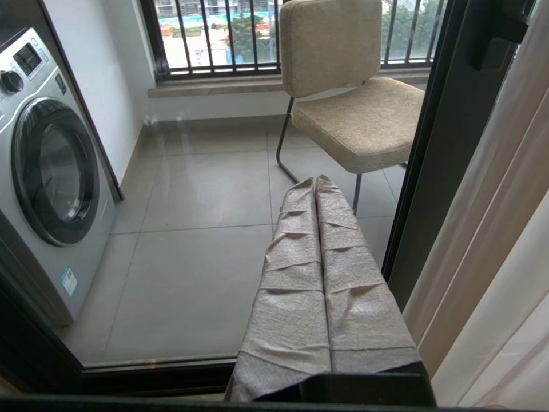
Prompt: whether the spot at (63, 313) is farther from the viewer than the spot at (385, 95)
Response: no

Prompt: whether the spot at (157, 210) is farther from the viewer than the spot at (196, 325)
Response: yes

Prompt: whether the spot at (184, 127) is farther from the viewer than the spot at (173, 205)
Response: yes

Prompt: Checking: how far is the spot at (337, 68) from my camera right now? (in cm) Just the number.
Response: 143

Prompt: Checking: how far is the spot at (196, 325) from the spot at (157, 210)? (in cm) Just the number.
Response: 54

Prompt: Measure the spot at (385, 95) to the spot at (63, 313), straight line. (in cm) Just the number.
Response: 134

Prompt: Could you work out the distance between the spot at (184, 127) and the spot at (337, 68)? (in cm) Just the number.
Response: 79

